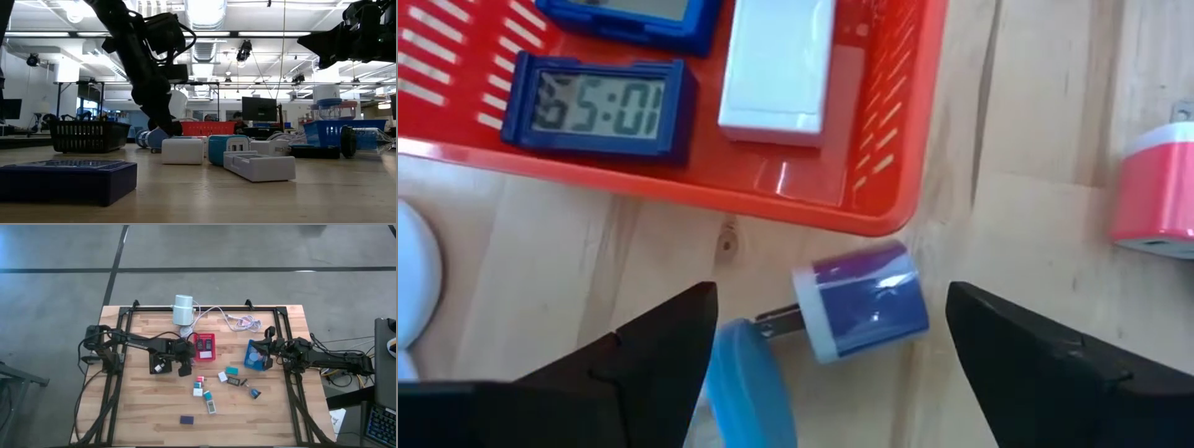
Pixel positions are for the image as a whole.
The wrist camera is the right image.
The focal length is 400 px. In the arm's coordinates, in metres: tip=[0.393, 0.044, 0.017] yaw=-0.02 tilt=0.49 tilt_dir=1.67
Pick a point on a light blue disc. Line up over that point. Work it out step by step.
Light blue disc: pixel (744, 386)
Going straight down, the gripper lands at: (837, 298)
Gap right in the image ≈ -0.025 m
Gap up in the image ≈ -0.022 m
Image right, in the arm's axes = (cos(yaw), sin(yaw)) = (cos(-0.02), sin(-0.02)) = (1.000, -0.020)
Image up, in the arm's axes = (-sin(yaw), cos(yaw)) = (0.020, 1.000)
Move = gap right · image right + gap up · image up = -0.025 · (1.000, -0.020) + (-0.022) · (0.020, 1.000) = (-0.025, -0.021) m
Target = tip + move = (0.393, 0.044) + (-0.025, -0.021) = (0.368, 0.023) m
Length of the move = √((-0.025)² + (-0.021)²) = 0.033 m
Already lined up (within 0.02 m)? 0.033 ≥ 0.02, so no
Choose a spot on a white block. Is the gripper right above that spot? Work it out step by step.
White block: pixel (774, 68)
Going straight down, the gripper lands at: (837, 298)
Gap right in the image ≈ -0.019 m
Gap up in the image ≈ 0.074 m
Image right, in the arm's axes = (cos(yaw), sin(yaw)) = (cos(-0.02), sin(-0.02)) = (1.000, -0.020)
Image up, in the arm's axes = (-sin(yaw), cos(yaw)) = (0.020, 1.000)
Move = gap right · image right + gap up · image up = -0.019 · (1.000, -0.020) + 0.074 · (0.020, 1.000) = (-0.018, 0.074) m
Target = tip + move = (0.393, 0.044) + (-0.018, 0.074) = (0.375, 0.118) m
Length of the move = √((-0.018)² + 0.074²) = 0.076 m
Lined up (within 0.02 m)? 0.076 ≥ 0.02, so no
